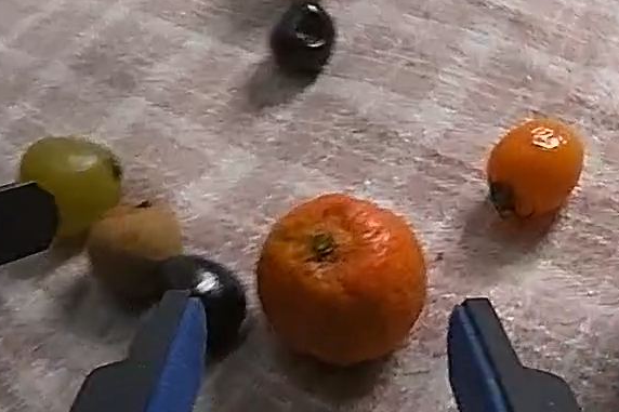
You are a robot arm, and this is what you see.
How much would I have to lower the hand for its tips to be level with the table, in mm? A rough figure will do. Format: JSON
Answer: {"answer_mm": 33}
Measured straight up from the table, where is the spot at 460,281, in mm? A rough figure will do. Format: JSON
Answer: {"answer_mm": 0}
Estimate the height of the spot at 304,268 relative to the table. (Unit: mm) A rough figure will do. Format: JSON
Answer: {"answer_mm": 31}
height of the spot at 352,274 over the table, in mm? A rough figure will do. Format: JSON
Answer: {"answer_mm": 31}
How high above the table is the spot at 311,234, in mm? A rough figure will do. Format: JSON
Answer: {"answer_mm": 32}
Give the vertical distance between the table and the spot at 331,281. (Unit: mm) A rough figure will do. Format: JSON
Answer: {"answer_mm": 31}
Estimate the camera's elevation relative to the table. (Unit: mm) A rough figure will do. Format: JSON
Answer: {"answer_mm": 152}
